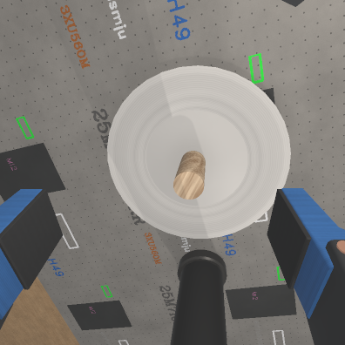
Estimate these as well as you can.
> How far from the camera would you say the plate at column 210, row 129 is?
0.327 m
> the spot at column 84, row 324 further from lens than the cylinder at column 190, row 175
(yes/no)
Yes
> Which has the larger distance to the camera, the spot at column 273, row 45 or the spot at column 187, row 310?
The spot at column 187, row 310
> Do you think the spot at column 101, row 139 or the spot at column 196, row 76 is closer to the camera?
The spot at column 196, row 76
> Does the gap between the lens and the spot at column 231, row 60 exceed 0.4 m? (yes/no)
No
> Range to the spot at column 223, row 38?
0.283 m
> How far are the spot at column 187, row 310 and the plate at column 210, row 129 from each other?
0.256 m
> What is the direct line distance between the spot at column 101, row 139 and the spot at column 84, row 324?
0.455 m
